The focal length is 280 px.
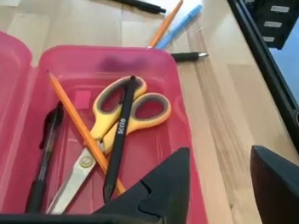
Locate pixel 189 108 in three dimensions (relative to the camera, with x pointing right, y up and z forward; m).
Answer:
(0.046, 0.004, 0.309)

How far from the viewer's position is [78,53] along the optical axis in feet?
0.999

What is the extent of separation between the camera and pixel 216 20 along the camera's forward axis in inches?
17.17

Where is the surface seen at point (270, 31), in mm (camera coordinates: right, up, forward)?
(301, 202, 652)

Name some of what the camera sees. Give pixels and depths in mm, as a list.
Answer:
- orange pencil [78,128]: 264 mm

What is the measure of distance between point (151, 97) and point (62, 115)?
0.296ft

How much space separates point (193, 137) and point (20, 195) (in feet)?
0.521

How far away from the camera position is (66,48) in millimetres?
299

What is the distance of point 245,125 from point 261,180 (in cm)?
22.4

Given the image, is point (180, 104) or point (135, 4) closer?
point (180, 104)

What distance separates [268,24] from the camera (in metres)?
0.637

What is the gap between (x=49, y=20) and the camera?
0.395 meters

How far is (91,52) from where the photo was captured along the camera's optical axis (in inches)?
12.03

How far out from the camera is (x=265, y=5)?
60.1cm

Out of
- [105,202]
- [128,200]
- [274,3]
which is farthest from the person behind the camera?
[274,3]

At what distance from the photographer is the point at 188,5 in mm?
460

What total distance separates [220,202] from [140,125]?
4.07 inches

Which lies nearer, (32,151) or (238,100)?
(32,151)
